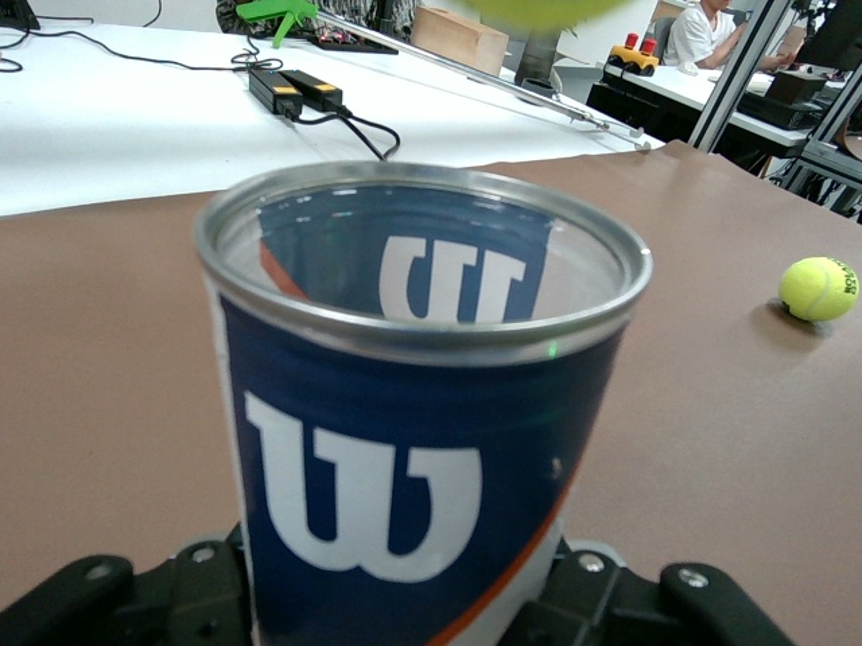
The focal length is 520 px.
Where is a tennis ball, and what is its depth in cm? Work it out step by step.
Location: (818, 290)
Edge pixels: (818, 257), (818, 320)
Size in the image = 320 - 257 = 63 px
Physical size ≈ 6.3 cm
Depth = focal length * physical size / size in the image = 520 * 6.3 / 63 = 52.0 cm
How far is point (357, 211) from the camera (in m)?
0.130
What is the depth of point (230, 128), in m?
0.642
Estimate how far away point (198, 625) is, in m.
0.086
